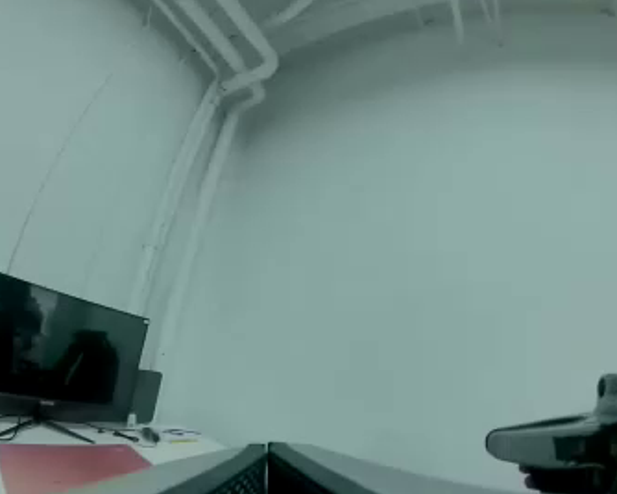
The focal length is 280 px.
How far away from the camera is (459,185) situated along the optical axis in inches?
47.42

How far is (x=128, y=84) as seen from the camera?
1202 mm

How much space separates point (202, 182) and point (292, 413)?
4.391ft

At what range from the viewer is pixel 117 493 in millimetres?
43

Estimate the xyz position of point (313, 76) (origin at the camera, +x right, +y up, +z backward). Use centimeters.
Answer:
(5.9, 132.2, -209.8)

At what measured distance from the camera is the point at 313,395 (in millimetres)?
1036

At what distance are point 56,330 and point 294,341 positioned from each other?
36.53 inches

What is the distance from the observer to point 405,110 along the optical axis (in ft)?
5.058

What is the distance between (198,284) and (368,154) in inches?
45.53

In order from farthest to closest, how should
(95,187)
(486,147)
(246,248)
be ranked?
(246,248) > (486,147) > (95,187)

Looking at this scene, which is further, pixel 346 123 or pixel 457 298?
pixel 346 123

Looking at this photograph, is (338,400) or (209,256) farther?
(209,256)

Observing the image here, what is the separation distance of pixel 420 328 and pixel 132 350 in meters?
1.098

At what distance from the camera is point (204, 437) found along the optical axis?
101.0cm

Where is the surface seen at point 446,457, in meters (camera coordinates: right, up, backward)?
(0.504, -0.694, -0.753)

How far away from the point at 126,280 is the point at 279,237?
0.792 m

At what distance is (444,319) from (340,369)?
44.6cm

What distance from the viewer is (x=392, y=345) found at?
40.07 inches

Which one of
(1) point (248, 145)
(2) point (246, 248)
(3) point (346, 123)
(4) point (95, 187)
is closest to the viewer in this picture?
(4) point (95, 187)

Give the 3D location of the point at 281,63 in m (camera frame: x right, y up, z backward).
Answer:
(-0.198, 1.639, -2.365)

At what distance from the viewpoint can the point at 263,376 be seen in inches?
45.30

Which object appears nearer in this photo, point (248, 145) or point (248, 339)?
point (248, 339)

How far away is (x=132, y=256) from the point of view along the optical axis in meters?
1.149
